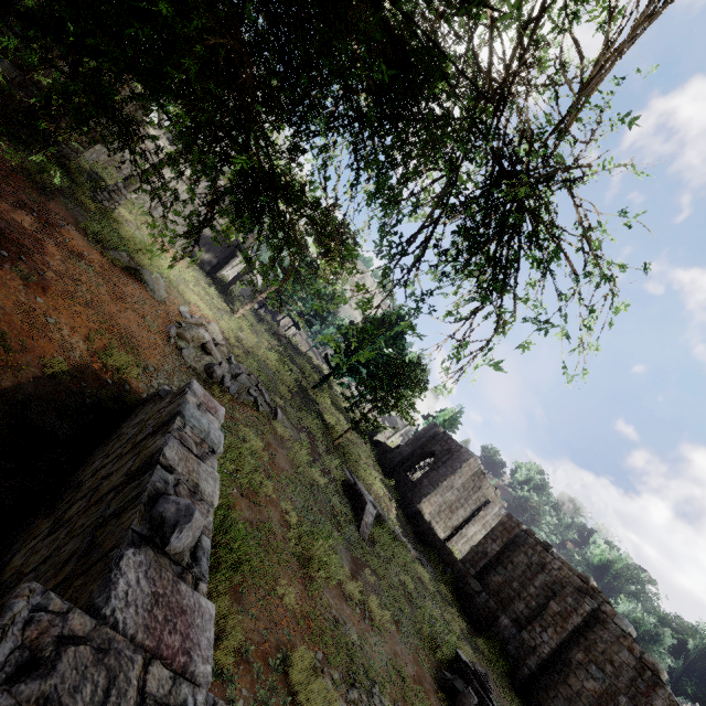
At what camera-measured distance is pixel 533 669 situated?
1572cm

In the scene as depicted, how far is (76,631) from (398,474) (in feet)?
97.5

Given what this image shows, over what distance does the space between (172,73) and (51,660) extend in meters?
3.47

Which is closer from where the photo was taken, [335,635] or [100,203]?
[335,635]

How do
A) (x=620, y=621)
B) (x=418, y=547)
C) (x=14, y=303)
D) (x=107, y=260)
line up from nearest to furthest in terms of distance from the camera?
1. (x=14, y=303)
2. (x=107, y=260)
3. (x=620, y=621)
4. (x=418, y=547)

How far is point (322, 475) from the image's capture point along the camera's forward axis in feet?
47.6

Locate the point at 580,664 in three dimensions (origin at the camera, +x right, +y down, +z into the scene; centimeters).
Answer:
(987, 1350, 1530)

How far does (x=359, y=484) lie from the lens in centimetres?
1744

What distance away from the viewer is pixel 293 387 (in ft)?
76.2

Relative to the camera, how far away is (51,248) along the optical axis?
29.2 feet

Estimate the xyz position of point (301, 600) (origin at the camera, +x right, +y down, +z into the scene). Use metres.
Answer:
(-1.20, 5.79, 8.26)

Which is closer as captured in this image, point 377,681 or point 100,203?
point 377,681

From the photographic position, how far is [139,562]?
6.95 ft

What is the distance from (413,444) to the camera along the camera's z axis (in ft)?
101

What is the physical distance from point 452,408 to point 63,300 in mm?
43426

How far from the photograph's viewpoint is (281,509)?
1045 cm

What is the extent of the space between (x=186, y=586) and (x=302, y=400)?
20835mm

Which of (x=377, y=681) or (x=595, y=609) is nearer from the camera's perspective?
(x=377, y=681)

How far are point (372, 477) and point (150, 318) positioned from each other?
1689 centimetres

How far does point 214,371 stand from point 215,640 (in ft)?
26.8

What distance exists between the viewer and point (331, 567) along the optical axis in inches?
390

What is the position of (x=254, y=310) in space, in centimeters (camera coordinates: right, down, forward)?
(-1044, -449, 3731)

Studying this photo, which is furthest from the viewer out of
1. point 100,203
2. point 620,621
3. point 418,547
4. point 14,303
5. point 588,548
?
point 588,548
